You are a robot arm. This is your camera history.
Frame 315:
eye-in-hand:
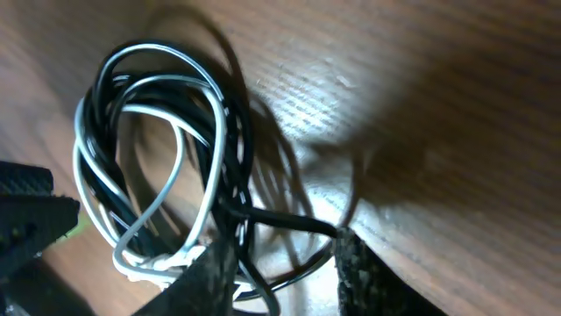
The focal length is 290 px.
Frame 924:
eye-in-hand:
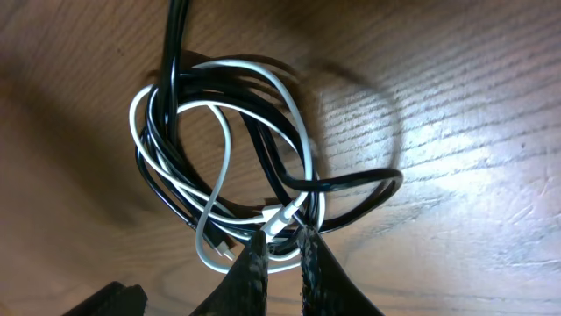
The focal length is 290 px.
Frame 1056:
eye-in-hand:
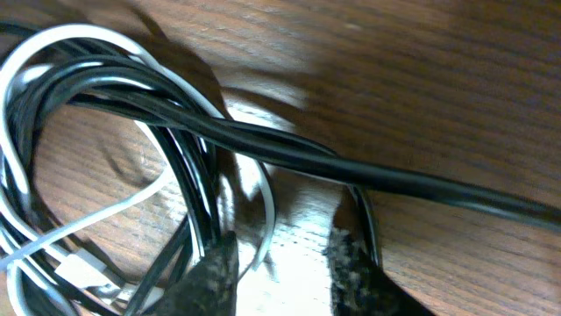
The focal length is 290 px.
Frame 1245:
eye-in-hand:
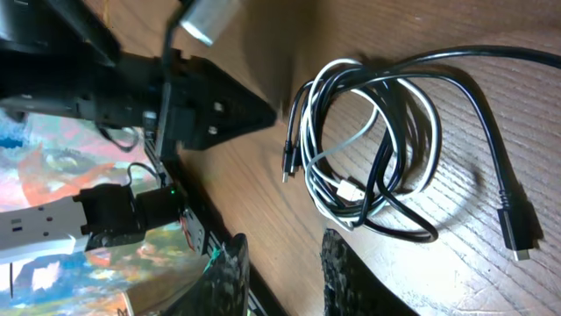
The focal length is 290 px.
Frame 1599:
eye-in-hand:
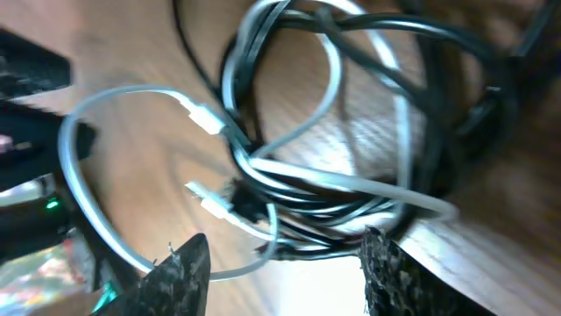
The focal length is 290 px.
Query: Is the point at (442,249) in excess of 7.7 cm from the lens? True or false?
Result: True
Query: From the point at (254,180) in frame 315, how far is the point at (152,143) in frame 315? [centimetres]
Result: 6.1 cm
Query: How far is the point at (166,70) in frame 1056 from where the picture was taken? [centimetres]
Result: 8.3 cm
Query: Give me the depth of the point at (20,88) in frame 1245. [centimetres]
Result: 17.4 cm
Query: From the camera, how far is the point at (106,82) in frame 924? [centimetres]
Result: 16.4 cm
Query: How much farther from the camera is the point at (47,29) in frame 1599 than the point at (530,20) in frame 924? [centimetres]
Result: 27.7 cm
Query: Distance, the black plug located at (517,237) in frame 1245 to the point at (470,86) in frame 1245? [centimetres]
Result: 8.2 cm
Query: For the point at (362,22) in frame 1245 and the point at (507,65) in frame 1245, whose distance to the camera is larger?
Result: The point at (362,22) in frame 1245
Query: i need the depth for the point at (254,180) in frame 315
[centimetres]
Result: 12.5 cm
